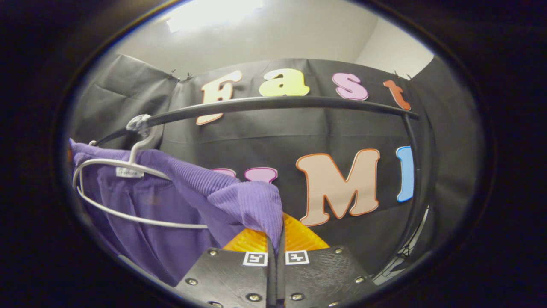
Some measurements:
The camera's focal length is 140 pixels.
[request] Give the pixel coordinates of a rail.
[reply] (x=277, y=103)
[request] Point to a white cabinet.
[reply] There isn't a white cabinet in this view.
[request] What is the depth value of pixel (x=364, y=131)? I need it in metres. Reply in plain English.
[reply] Measured from the camera, pixel (x=364, y=131) is 0.473 metres away.
